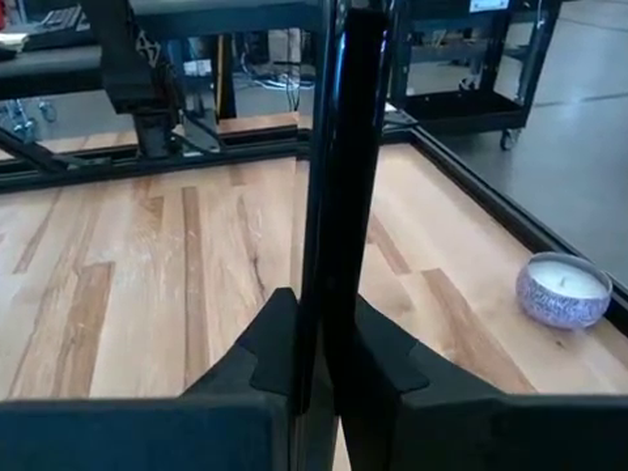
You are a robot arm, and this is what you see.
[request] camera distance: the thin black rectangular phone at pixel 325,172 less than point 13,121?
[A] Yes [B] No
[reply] [A] Yes
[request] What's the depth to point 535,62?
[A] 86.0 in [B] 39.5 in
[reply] [A] 86.0 in
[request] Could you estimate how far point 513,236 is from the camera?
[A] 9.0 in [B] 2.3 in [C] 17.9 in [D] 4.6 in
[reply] [C] 17.9 in
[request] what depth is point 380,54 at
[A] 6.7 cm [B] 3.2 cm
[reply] [A] 6.7 cm
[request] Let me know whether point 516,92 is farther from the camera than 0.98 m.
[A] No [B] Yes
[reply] [B] Yes
